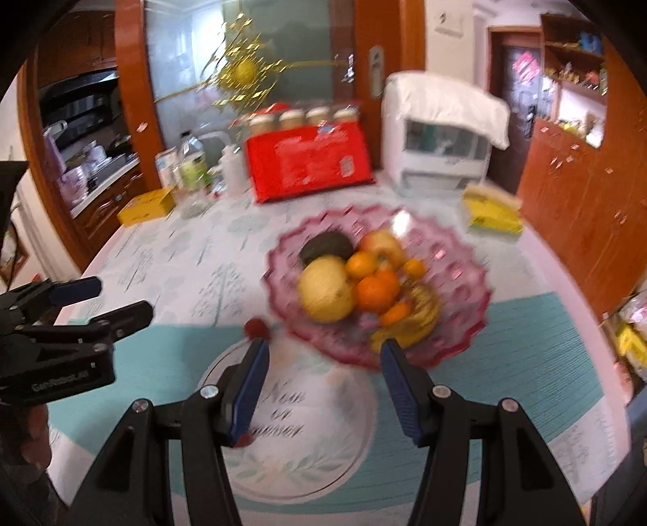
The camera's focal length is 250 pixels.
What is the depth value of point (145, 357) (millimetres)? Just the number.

270

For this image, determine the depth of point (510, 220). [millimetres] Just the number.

391

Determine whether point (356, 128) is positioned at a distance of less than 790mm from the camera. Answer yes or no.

Yes

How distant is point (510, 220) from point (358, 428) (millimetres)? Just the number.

472

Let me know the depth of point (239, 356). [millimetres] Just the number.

278

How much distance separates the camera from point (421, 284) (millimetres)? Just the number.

301

